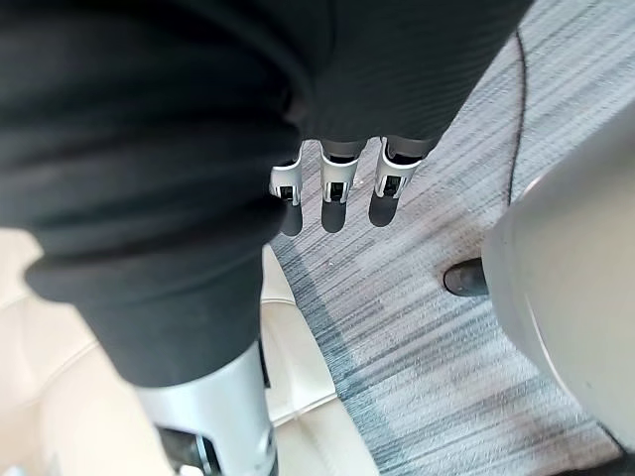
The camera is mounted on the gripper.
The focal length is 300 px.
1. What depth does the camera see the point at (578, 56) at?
487 millimetres
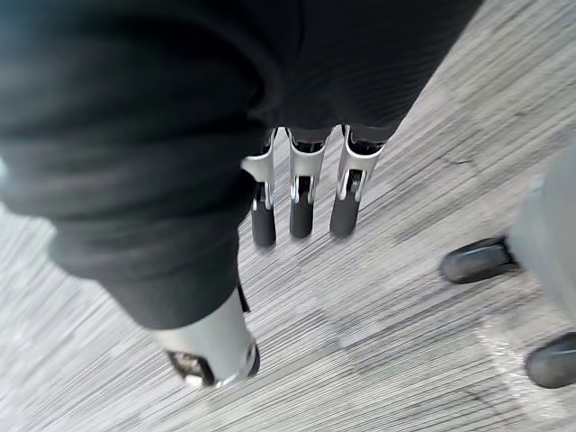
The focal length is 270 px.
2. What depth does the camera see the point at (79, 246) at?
51 millimetres
